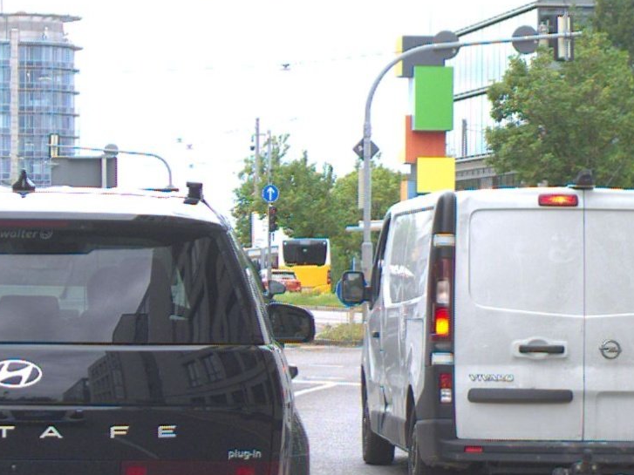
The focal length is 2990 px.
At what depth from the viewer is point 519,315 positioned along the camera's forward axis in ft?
57.0

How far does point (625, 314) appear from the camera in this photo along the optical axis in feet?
57.1

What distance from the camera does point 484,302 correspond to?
17.4m

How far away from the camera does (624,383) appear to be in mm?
17387

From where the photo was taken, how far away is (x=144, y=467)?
8.81m

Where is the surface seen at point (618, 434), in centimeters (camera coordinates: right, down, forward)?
(175, 114, 1740)

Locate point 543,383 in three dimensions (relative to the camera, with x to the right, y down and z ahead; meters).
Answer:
(1.32, 0.84, 17.39)

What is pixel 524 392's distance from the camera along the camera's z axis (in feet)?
56.9

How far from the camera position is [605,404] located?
17.4 meters

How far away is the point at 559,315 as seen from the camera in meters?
17.4

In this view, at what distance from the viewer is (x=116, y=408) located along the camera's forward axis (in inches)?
342
